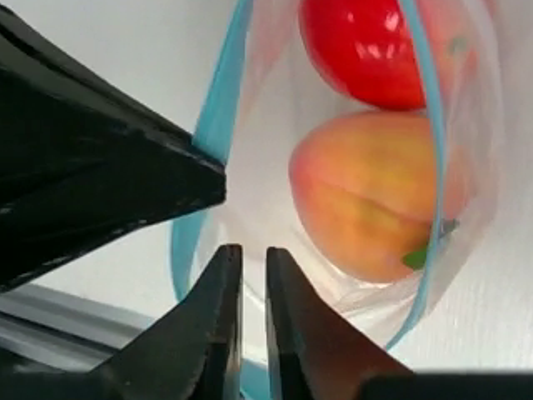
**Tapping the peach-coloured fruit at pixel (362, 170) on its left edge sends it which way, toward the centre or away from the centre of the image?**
Away from the centre.

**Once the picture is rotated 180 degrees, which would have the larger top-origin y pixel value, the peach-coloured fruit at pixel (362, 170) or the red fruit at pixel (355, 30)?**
The red fruit.

